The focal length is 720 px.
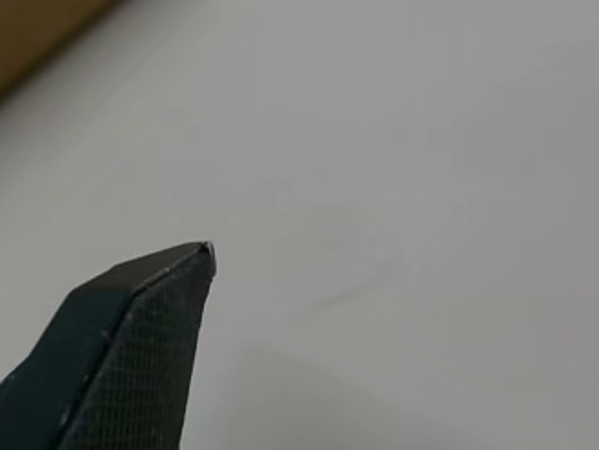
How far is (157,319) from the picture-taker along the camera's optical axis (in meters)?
0.083

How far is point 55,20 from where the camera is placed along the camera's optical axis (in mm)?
189

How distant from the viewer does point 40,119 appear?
179mm

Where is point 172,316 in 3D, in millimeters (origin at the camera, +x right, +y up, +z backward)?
(-15, -11, -88)

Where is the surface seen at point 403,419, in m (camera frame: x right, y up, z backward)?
(0.018, -0.033, -0.121)

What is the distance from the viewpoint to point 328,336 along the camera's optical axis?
132mm

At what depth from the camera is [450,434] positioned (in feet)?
0.391

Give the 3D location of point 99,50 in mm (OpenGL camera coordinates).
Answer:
(-52, 46, -194)

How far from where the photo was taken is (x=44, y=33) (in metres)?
0.188

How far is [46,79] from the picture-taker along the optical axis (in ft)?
0.617

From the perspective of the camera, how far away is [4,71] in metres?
0.182

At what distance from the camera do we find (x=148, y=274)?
0.277ft
